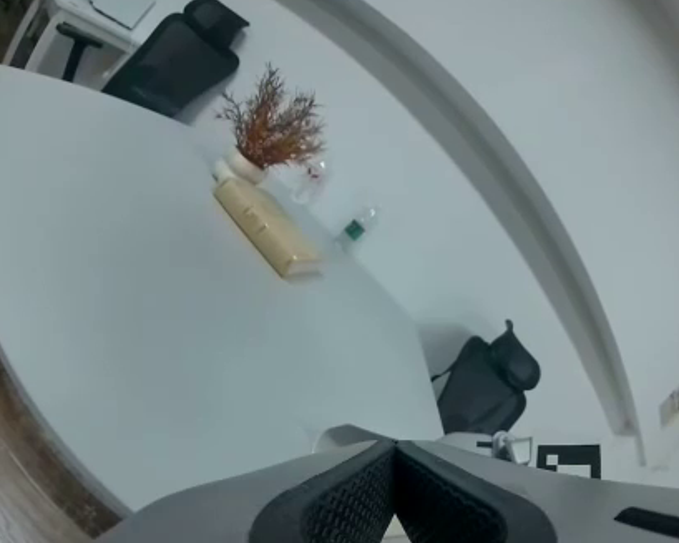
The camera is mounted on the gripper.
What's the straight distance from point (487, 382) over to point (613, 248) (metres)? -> roughly 0.813 m
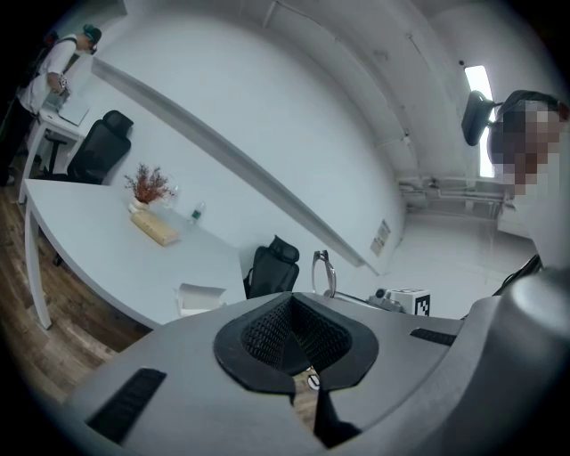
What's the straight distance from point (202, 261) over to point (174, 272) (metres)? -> roughly 0.219 m
